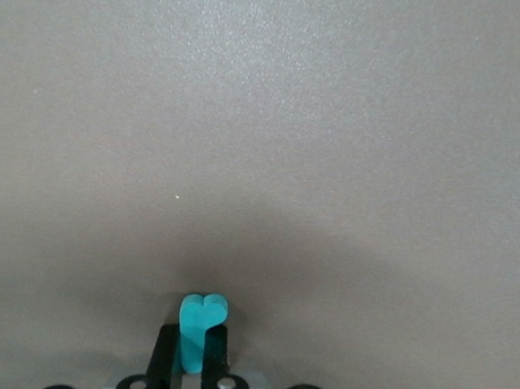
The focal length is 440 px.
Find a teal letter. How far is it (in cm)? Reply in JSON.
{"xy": [202, 319], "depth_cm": 14.7}
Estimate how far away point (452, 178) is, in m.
0.151
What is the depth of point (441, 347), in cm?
15.6
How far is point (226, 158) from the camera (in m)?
0.150
